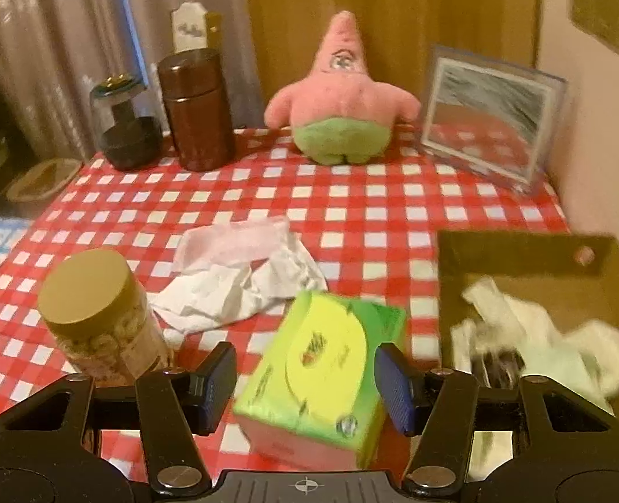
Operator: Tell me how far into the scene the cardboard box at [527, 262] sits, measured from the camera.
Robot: 0.434 meters
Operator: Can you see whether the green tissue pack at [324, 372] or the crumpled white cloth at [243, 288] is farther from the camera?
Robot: the crumpled white cloth
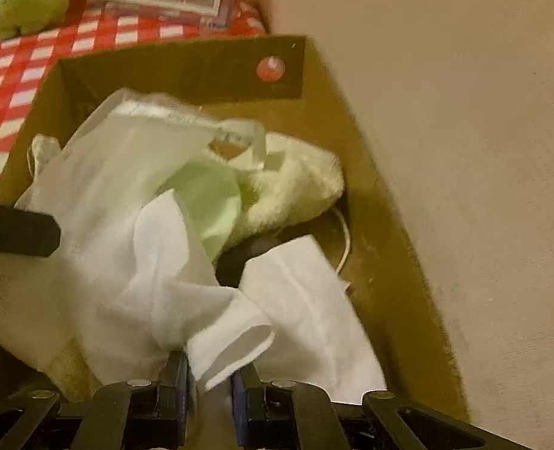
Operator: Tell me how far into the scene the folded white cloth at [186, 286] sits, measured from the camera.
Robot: 0.131 meters
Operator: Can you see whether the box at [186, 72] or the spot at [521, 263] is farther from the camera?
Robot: the box at [186, 72]
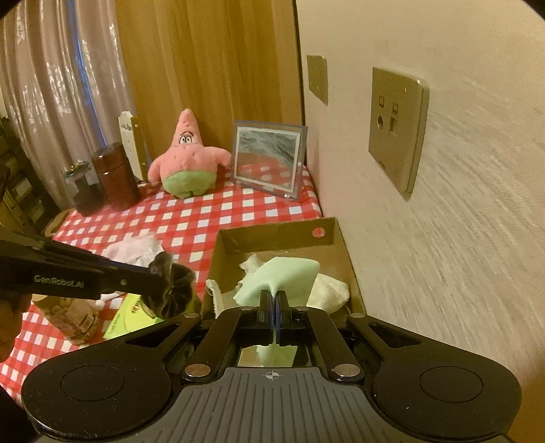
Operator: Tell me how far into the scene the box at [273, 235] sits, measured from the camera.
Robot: 0.461 meters
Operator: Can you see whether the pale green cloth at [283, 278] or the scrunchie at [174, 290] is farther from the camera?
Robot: the scrunchie
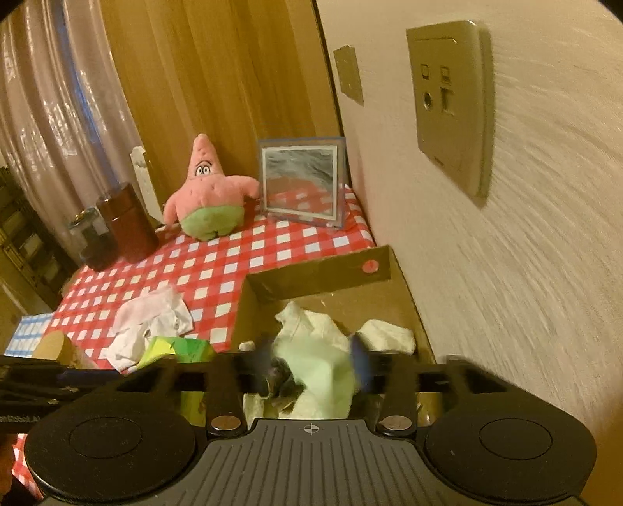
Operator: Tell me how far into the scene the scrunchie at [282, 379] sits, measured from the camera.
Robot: 0.267 meters
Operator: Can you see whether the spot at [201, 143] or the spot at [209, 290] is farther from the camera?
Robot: the spot at [201, 143]
